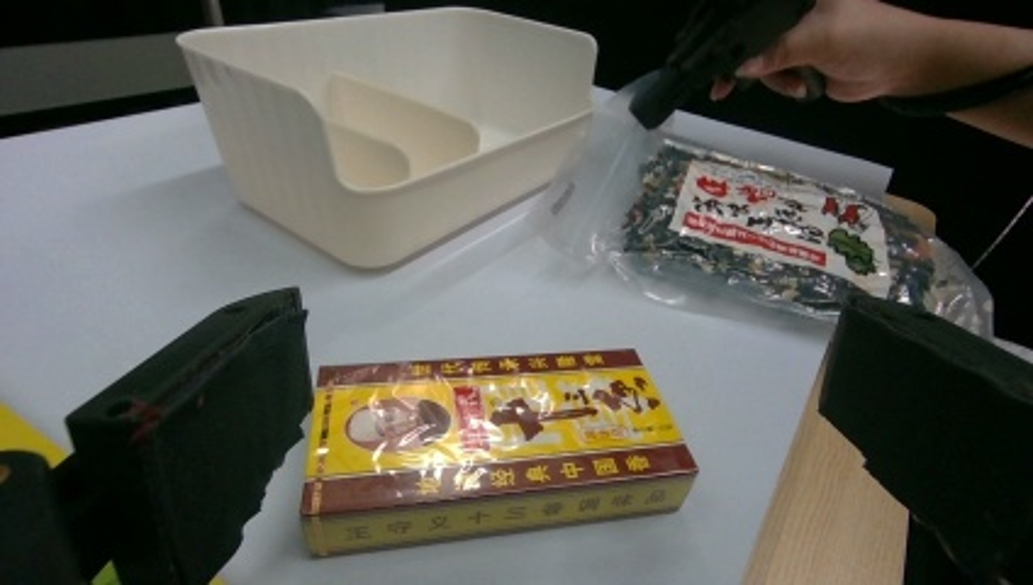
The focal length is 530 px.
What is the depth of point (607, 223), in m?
0.340
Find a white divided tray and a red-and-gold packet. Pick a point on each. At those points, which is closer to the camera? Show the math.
White divided tray: at (395, 118), depth ≈ 32.0 cm
Red-and-gold packet: at (468, 447), depth ≈ 16.5 cm
Depths: 16.5 < 32.0
Answer: red-and-gold packet
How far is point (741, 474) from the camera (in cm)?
19.5
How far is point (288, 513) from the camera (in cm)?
16.6
